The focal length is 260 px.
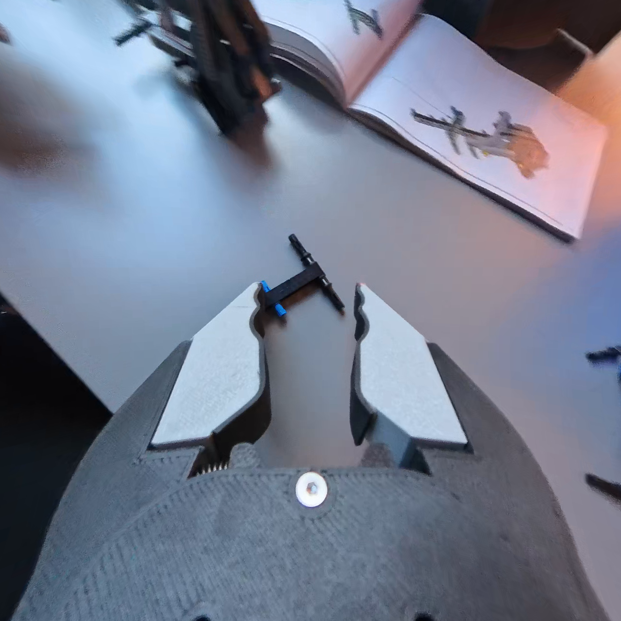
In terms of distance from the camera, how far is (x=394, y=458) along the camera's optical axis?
0.219 feet

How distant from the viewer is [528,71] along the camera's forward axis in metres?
0.229

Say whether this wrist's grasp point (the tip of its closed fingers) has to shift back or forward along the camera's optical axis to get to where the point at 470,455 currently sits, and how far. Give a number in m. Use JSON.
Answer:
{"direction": "back", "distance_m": 0.093}

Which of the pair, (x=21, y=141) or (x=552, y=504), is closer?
(x=552, y=504)

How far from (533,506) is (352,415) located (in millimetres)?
43

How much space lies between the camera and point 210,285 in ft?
0.508

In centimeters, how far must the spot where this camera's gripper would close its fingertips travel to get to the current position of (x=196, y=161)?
11.4

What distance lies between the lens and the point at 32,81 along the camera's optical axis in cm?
16.9

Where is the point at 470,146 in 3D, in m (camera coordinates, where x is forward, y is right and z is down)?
(0.199, 0.123, -0.125)

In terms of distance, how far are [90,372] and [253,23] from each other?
198 millimetres

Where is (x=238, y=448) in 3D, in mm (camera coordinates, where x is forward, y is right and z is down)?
(60, -16, 32)

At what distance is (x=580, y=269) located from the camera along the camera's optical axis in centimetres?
19.0

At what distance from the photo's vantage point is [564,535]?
0.047 metres

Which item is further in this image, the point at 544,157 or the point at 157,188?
the point at 544,157

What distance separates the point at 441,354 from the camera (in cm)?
8.8

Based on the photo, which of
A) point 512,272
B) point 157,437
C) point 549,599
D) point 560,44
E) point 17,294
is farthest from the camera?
point 560,44

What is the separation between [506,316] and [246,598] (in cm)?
19.9

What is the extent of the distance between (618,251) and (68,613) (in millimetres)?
324

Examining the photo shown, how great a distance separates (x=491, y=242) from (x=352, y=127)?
13.1 centimetres

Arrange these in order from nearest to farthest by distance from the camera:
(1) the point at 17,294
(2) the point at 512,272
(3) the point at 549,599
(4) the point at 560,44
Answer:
(3) the point at 549,599 → (1) the point at 17,294 → (2) the point at 512,272 → (4) the point at 560,44

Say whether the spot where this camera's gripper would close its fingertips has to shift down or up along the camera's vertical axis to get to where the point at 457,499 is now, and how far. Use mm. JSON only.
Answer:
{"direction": "down", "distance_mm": 49}

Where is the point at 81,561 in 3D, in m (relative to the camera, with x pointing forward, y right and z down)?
(0.044, -0.039, 0.042)

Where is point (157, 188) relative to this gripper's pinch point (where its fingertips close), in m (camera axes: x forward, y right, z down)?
(0.011, -0.096, -0.063)

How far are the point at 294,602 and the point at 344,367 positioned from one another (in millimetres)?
119

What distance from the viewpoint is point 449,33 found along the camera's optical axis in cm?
21.8

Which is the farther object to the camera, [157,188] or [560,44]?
[560,44]

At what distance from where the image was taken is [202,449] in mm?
61
